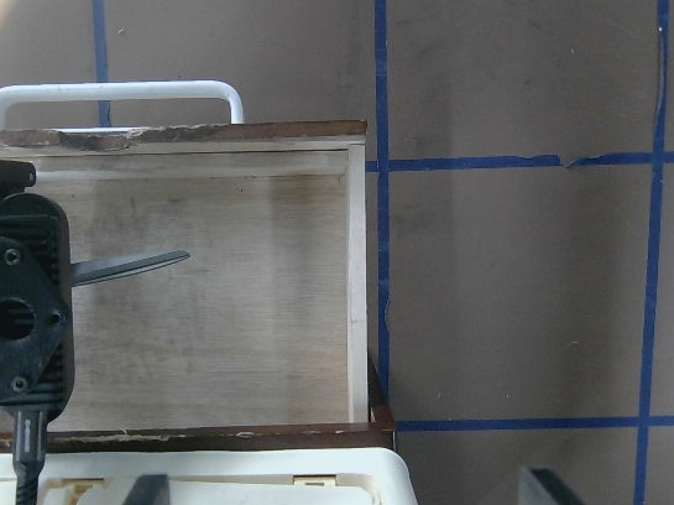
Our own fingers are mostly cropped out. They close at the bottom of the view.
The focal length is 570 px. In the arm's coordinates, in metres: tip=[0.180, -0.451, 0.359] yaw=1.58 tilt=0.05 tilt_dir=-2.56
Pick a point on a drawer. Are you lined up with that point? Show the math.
Drawer: pixel (355, 285)
Where the gripper would land: (327, 334)
Error right in the picture ≈ 0.017 m
Error up in the picture ≈ 0.038 m
Picture right, in the arm's axes = (cos(yaw), sin(yaw)) = (cos(1.58), sin(1.58)) = (-0.009, 1.000)
Picture up, in the arm's axes = (-sin(yaw), cos(yaw)) = (-1.000, -0.009)
Move = error right · picture right + error up · picture up = 0.017 · (-0.009, 1.000) + 0.038 · (-1.000, -0.009) = (-0.038, 0.017) m
New position = tip + move = (0.180, -0.451) + (-0.038, 0.017) = (0.142, -0.434) m
Length of the move = √((-0.038)² + 0.017²) = 0.042 m
Lined up (within 0.02 m)? 0.042 ≥ 0.02, so no
